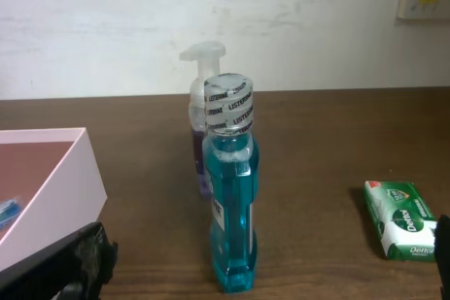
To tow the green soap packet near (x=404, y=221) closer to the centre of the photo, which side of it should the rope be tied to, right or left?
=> left
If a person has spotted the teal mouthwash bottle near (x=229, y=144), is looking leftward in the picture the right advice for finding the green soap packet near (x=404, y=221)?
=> no
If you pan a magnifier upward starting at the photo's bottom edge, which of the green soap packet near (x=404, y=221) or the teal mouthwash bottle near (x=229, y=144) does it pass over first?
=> the green soap packet
